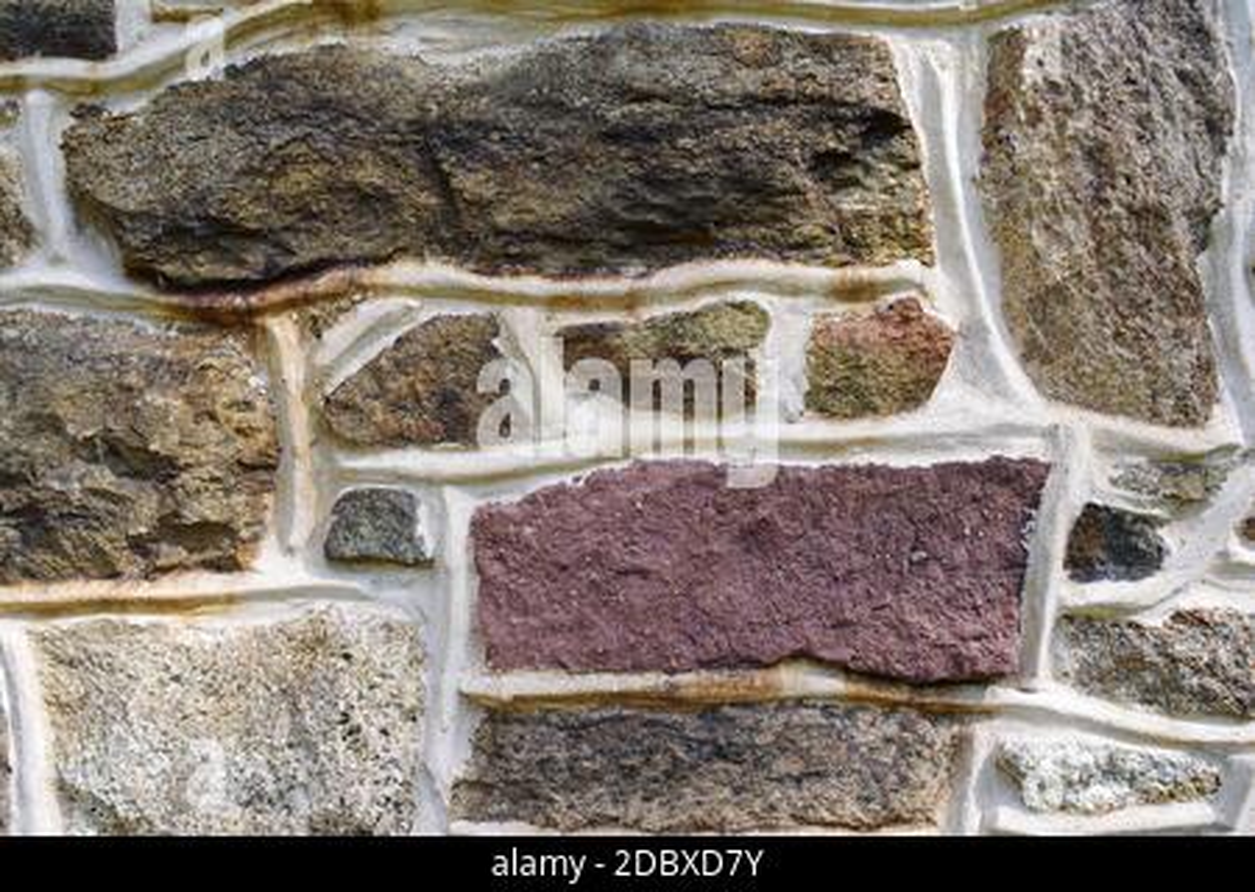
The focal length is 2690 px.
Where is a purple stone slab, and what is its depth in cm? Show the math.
Pixel: (762, 570)
Edge pixels: (483, 581), (1024, 564)
Apparent span = √((1024 - 483)² + (581 - 564)²) = 541 px
Real span ≈ 35.0 cm
Distance = focal length · real span / apparent span = 2690 · 35.0 / 541 = 174.0 cm
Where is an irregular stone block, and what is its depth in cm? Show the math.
Pixel: (517, 157)
Edge pixels: (73, 174), (918, 149)
Apparent span = √((918 - 73)² + (174 - 149)²) = 845 px
Real span ≈ 55.1 cm
Distance = focal length · real span / apparent span = 2690 · 55.1 / 845 = 175.4 cm
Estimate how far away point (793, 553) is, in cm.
173.5
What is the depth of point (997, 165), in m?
1.773
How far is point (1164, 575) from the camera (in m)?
1.776
